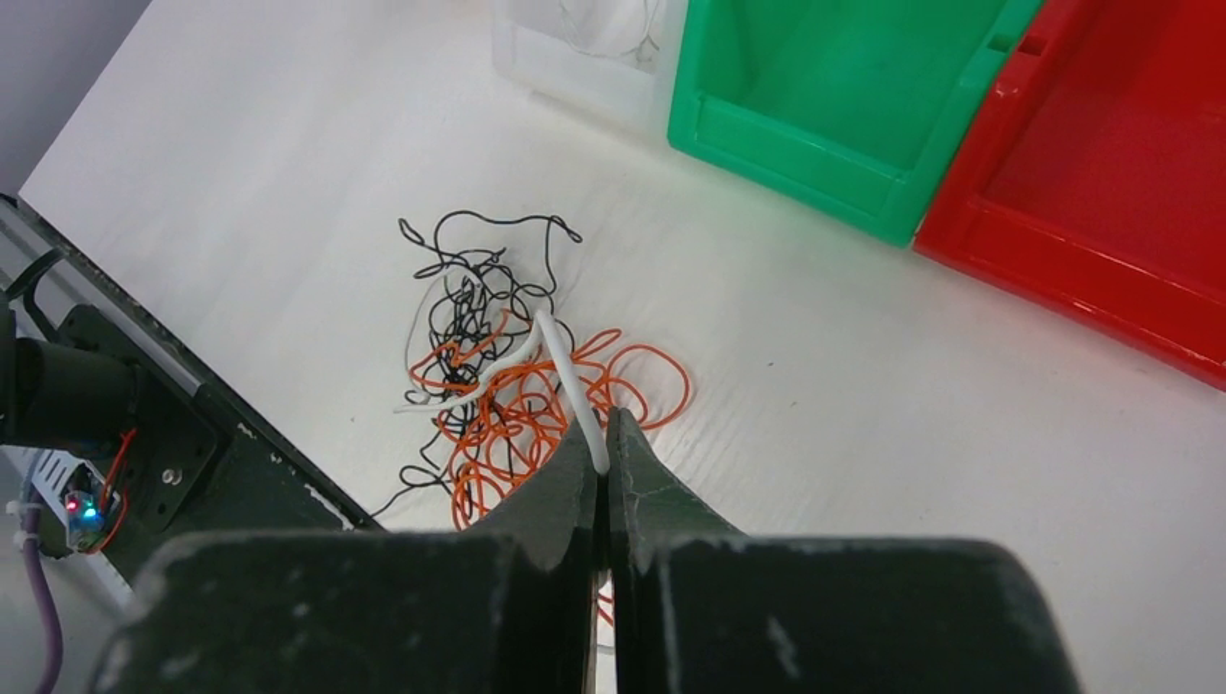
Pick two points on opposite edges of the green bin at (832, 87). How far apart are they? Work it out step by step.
True size ≈ 12.5 cm
Opposite edges: (670, 122), (969, 122)
Size in pixels = 969 - 670 = 299 px
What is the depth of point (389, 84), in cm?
41.7
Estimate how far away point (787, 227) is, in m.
0.298
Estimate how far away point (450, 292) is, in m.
0.354
